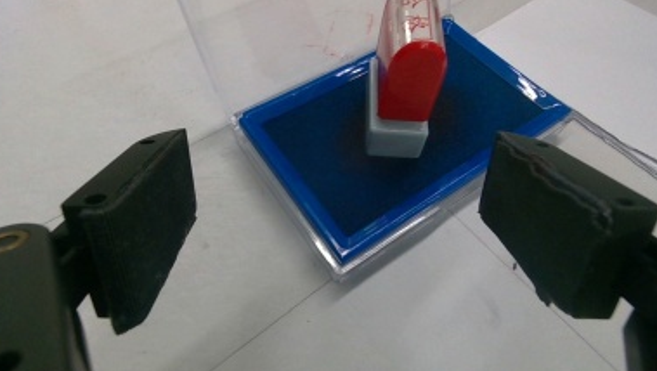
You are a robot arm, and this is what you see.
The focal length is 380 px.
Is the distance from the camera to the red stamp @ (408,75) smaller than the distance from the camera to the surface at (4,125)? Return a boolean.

true

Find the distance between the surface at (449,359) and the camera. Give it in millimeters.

about 136 mm

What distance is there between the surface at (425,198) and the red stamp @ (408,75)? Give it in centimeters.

about 5.0 cm

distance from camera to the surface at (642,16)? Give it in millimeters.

about 238 mm

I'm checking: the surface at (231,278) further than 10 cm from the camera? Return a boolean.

true

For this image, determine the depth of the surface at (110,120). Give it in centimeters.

about 18.8 cm

